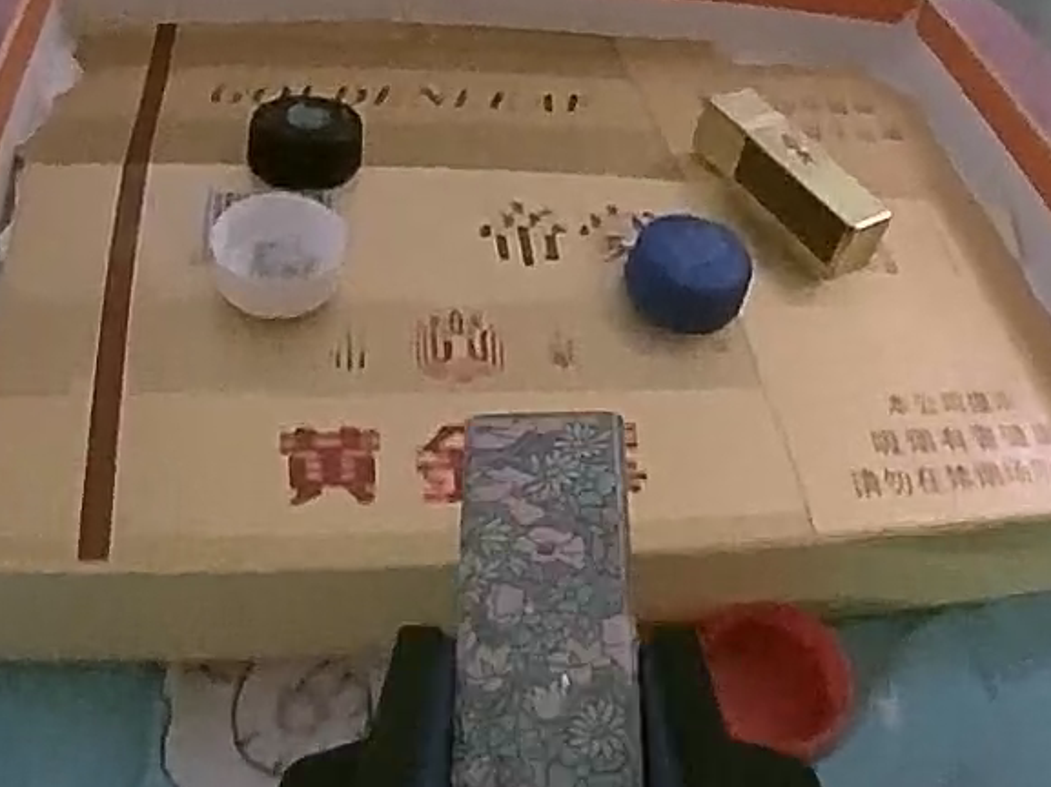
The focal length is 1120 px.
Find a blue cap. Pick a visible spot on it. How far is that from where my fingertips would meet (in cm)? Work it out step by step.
Where the fingertips would meet: pixel (549, 658), depth ≈ 13.1 cm
Blue cap: pixel (682, 259), depth ≈ 26.4 cm
Ahead = object depth - fingertip depth = 26.4 - 13.1 = 13.3 cm
Right of the fingertips ≈ 3.1 cm
Down from the fingertips ≈ -6.0 cm
Distance = sqrt(ahead^2 + right^2 + down^2) = sqrt(13.3^2 + 3.1^2 + (-6.0)^2) = 14.9 cm
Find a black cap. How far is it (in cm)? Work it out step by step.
Pixel: (308, 144)
Edges: (249, 137), (361, 148)
Span in the image = sqrt((361 - 249)^2 + (148 - 137)^2) = 113 px
True span ≈ 2.9 cm
Distance = focal length * true span / span in the image = 1120 * 2.9 / 113 = 28.7 cm
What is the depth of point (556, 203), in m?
0.29
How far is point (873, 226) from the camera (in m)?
0.29
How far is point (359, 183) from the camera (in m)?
0.28
